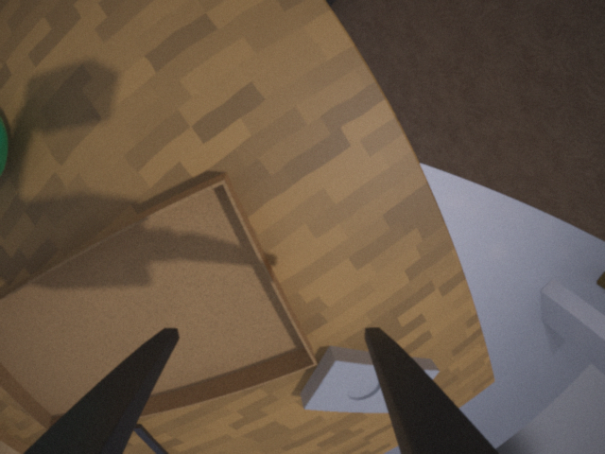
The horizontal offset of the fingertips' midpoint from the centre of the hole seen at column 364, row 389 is 5.0 in.
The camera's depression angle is 67 degrees.
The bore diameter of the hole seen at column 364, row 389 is 1.1 in.
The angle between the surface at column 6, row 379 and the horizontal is 90 degrees.
